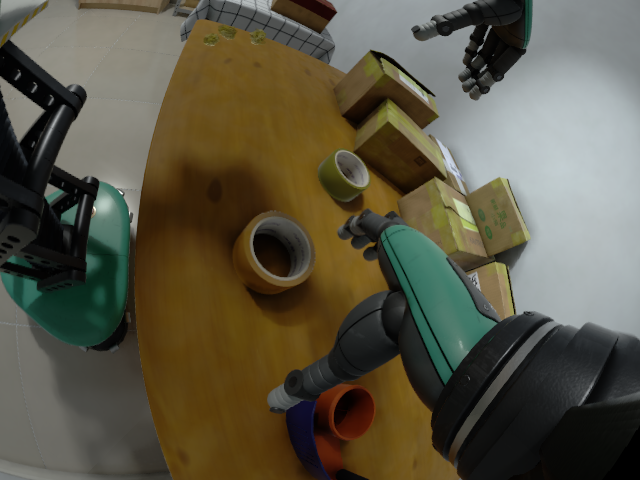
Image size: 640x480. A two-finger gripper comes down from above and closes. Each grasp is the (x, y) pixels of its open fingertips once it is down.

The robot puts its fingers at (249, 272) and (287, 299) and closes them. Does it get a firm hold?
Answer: No

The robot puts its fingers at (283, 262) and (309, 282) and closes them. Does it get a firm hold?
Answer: Yes

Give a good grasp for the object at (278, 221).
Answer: [[244, 219], [259, 240]]

